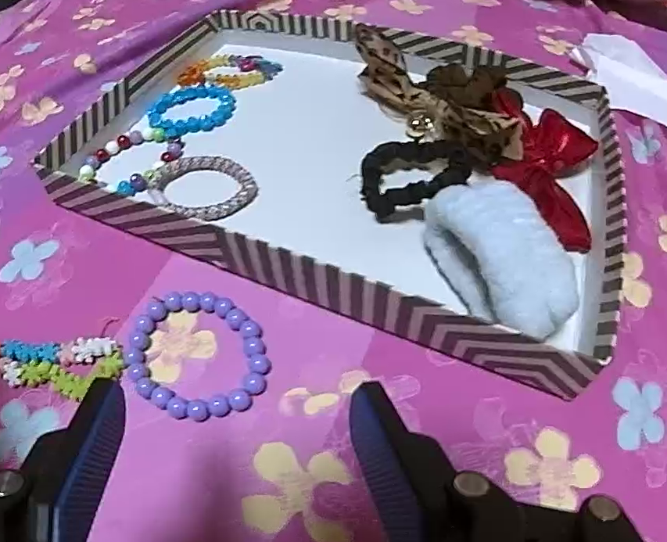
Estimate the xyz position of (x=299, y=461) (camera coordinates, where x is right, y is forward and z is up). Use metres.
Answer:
(-0.011, 0.186, -0.078)

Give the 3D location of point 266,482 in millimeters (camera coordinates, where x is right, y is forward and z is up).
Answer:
(-24, 180, -86)

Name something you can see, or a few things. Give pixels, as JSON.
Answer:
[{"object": "mixed-bead bracelet", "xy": [130, 166]}, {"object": "silver-grey bracelet", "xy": [206, 199]}, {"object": "purple bead bracelet", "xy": [198, 355]}]

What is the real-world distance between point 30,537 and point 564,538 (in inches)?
3.65

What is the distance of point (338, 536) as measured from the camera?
16.7cm

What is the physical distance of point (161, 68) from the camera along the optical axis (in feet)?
1.10

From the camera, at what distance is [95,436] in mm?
85

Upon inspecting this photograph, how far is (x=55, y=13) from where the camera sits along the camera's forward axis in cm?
52.7

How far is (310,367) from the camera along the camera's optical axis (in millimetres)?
212

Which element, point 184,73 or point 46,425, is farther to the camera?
point 184,73

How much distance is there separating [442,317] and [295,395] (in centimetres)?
7.1

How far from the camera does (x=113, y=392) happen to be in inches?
3.99

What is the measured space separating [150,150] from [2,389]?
0.19 meters

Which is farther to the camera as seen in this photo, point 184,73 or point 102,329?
point 184,73

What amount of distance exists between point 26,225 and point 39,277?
0.05 meters

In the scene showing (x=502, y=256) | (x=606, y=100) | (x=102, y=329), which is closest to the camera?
(x=502, y=256)

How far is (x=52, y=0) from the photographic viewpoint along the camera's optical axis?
0.55 m

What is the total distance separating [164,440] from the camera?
189 mm
